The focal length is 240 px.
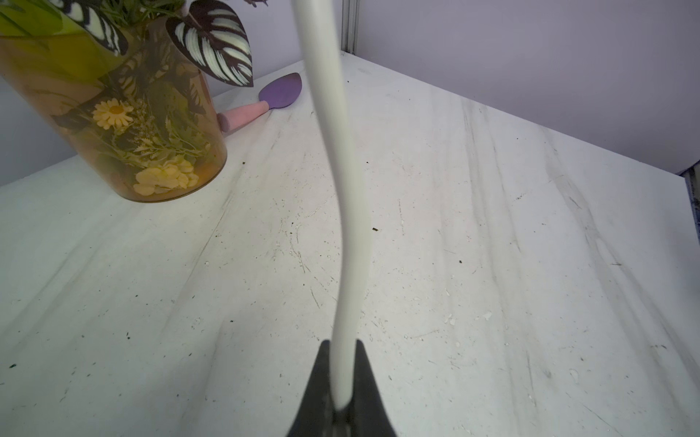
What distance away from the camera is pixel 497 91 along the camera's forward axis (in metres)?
0.526

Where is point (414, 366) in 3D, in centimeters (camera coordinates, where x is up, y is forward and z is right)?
(-11.9, 20.7, 5.9)

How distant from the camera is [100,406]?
180 millimetres

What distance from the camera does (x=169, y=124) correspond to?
0.255m

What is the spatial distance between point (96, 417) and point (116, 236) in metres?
0.162

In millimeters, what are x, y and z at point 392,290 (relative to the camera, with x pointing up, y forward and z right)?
(-71, 246, 48)

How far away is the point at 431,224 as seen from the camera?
0.300 meters

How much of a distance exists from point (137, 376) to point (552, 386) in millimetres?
334

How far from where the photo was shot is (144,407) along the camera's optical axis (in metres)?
0.182

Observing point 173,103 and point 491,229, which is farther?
point 491,229

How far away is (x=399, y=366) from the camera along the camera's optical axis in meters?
0.206

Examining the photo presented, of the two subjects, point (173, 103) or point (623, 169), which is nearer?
point (173, 103)

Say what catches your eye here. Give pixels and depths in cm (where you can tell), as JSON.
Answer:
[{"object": "cord", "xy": [334, 170]}, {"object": "leafy plant", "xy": [121, 124], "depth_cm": 22.6}, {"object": "pink-handled purple spatula", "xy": [265, 102], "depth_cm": 42.8}]

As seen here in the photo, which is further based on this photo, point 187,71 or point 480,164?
point 480,164

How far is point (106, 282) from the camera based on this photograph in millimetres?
237

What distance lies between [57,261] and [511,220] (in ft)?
1.661

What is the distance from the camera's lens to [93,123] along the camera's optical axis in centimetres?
22.1

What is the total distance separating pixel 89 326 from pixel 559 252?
478 mm
